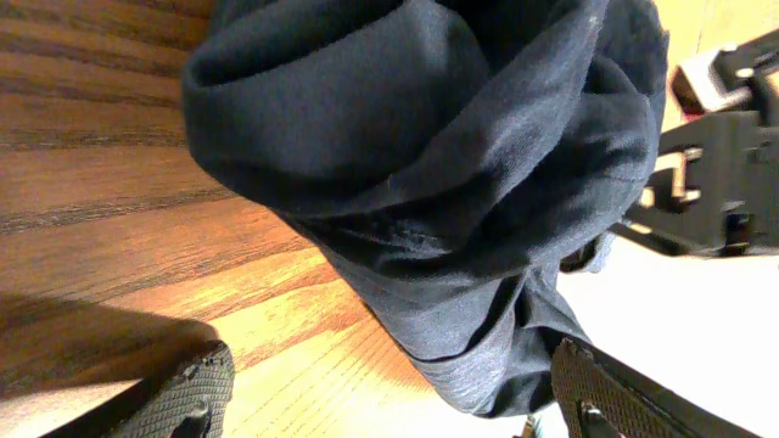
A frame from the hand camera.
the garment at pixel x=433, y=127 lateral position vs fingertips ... 8 millimeters to the right.
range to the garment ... 67 millimeters.
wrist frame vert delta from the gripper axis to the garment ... 57 millimeters up.
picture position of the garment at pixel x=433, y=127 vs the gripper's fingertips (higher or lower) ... Higher.
